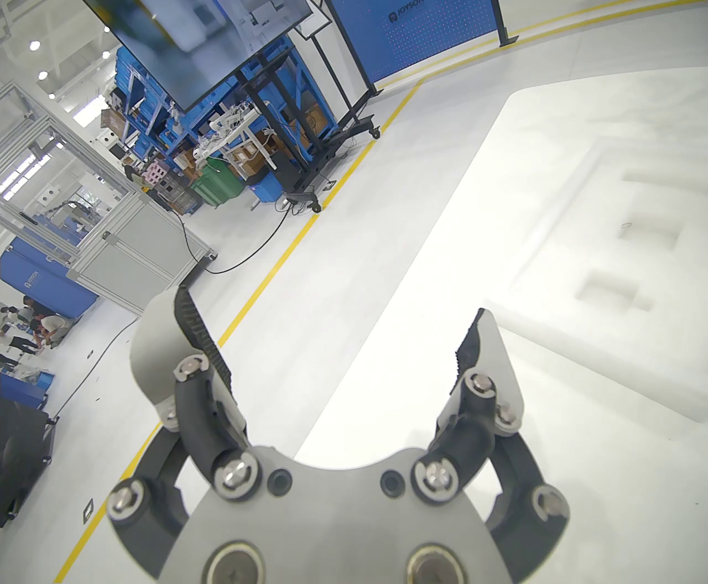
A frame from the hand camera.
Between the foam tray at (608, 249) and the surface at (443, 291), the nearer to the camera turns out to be the foam tray at (608, 249).
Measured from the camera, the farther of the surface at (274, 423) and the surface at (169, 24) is the surface at (169, 24).
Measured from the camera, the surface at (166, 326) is 8.5 cm away.
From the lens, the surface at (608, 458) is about 19.7 cm away.
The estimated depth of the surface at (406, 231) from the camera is 146.6 cm.
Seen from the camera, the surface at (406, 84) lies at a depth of 291.2 cm.
